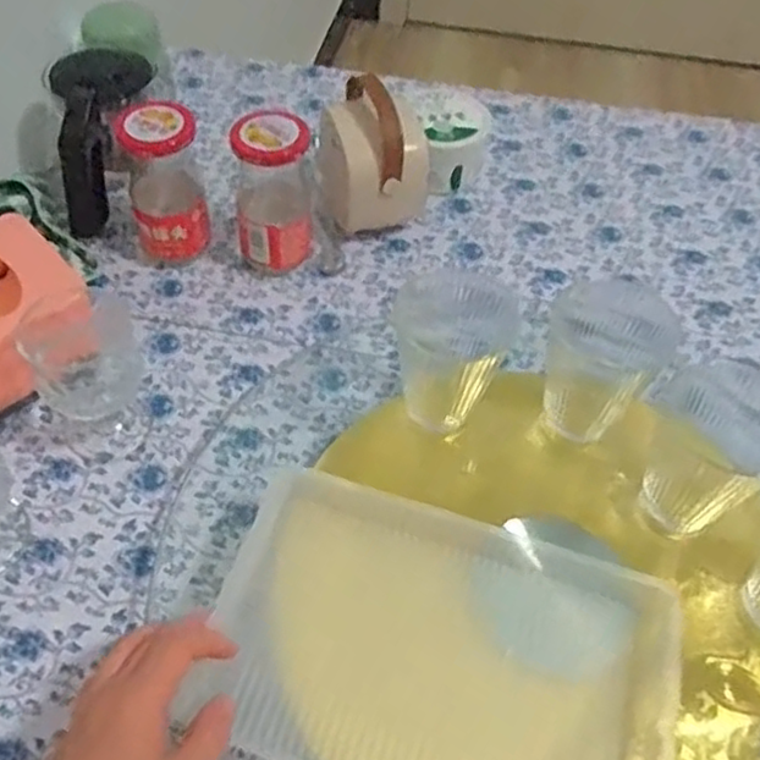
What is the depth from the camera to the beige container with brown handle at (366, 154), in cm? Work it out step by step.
Edges: (372, 73), (372, 232)
Real size across the view ~ 13.2 cm
Size in the image = 232 - 73 = 159 px
Focal length ~ 790 px
Depth = focal length * real size / size in the image = 790 * 13.2 / 159 = 65.6 cm
